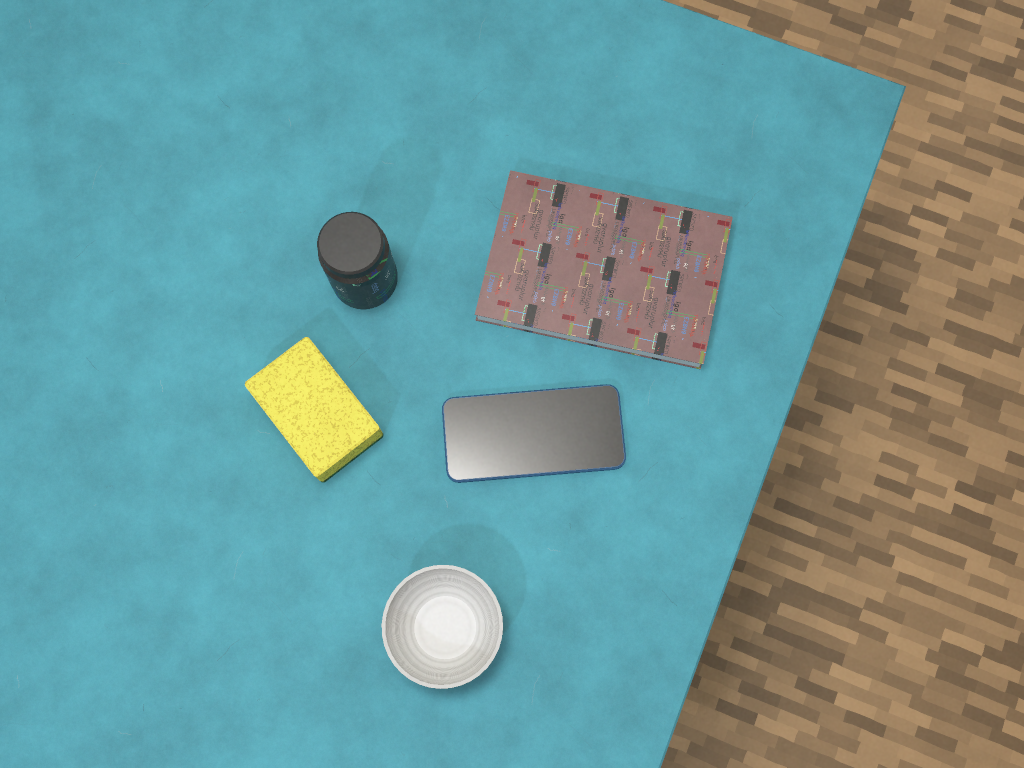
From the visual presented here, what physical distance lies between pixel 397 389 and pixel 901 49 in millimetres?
1368

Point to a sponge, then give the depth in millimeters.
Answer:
(314, 409), 1030 millimeters

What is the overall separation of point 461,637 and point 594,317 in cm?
30.5

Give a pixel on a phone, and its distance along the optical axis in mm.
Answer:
[533,433], 1053 mm

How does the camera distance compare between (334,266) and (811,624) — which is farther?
(811,624)

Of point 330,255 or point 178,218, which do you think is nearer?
point 330,255

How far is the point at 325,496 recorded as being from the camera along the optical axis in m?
1.050

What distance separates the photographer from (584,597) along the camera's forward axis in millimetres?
1028

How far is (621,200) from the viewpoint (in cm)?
109.2

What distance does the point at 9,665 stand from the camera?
1019 millimetres

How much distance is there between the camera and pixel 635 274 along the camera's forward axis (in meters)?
1.075

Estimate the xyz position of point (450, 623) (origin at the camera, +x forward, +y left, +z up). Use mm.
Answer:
(1020, 53, -206)

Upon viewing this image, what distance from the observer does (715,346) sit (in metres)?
1.079

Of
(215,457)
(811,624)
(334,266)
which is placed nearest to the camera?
(334,266)

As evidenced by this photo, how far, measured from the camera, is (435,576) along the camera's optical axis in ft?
3.312

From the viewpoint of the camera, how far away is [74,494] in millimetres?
1053

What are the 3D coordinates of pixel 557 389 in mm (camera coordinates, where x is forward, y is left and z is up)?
(1063, -41, -5)

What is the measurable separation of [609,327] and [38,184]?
21.92 inches

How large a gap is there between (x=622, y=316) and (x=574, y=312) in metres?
0.043
